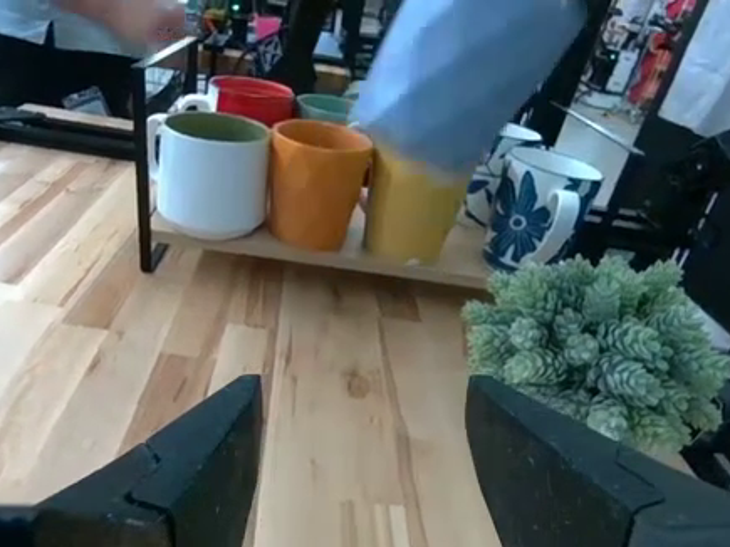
Is it accurate to tell a viewer of this photo that the yellow mug at (413, 200) sits on the left side of the blue-grey mug at (547, 190)?
Yes.
After exchanging the two side halves of this picture, would the right half contain the blue-grey mug at (547, 190)?
No.
